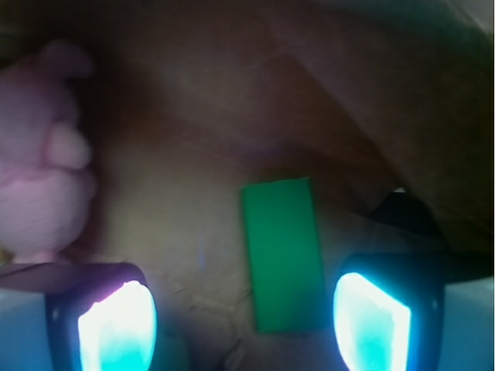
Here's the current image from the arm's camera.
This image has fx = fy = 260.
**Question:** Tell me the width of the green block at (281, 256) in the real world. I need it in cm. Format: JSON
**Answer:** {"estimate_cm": 2.8}

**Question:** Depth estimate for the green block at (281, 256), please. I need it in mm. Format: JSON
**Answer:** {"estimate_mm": 102}

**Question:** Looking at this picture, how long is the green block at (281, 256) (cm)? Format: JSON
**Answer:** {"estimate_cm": 6.0}

